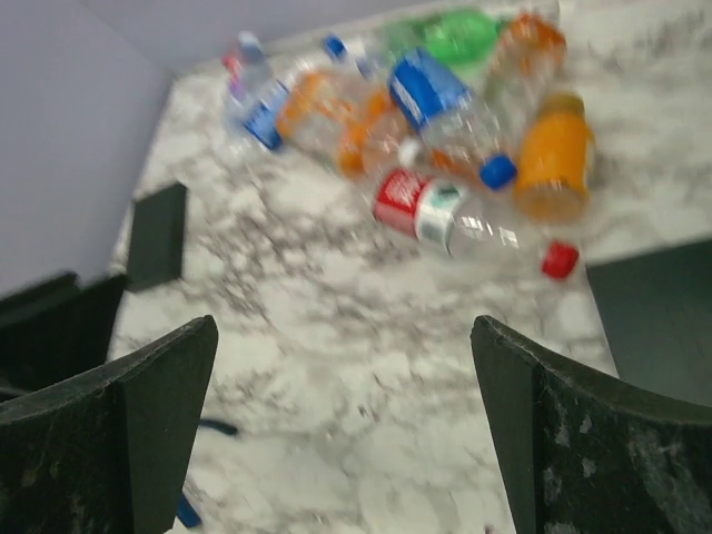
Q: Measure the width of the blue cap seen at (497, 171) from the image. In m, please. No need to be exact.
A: 0.03 m
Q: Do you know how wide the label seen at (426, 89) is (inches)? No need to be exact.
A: 2 in
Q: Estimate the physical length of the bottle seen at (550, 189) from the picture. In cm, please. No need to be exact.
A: 12 cm
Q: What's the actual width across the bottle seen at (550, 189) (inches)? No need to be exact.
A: 2 in
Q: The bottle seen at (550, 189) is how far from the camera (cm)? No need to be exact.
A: 37 cm
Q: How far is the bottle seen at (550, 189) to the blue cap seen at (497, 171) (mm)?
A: 46 mm
